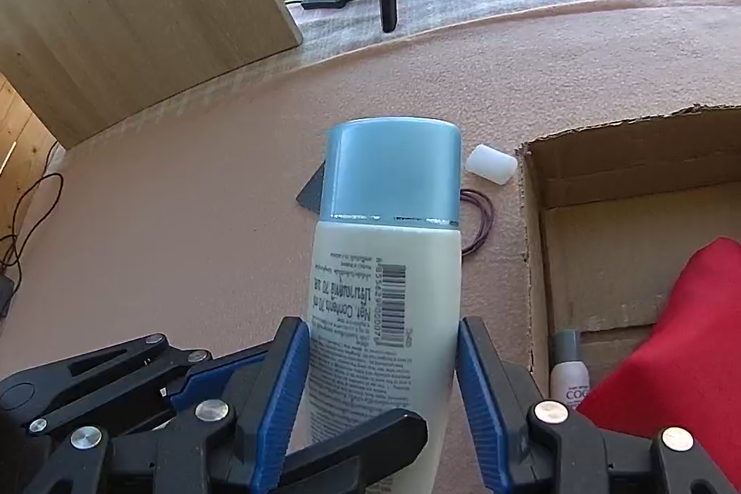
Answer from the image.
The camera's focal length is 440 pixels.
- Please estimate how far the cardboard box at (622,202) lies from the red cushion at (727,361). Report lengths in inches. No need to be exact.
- I'd say 5 in.
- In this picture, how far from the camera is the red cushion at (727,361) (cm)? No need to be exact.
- That's 13 cm.
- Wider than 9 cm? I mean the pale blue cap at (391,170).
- No
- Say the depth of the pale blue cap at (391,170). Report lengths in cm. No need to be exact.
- Its depth is about 11 cm.
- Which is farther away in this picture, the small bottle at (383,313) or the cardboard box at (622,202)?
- The cardboard box.
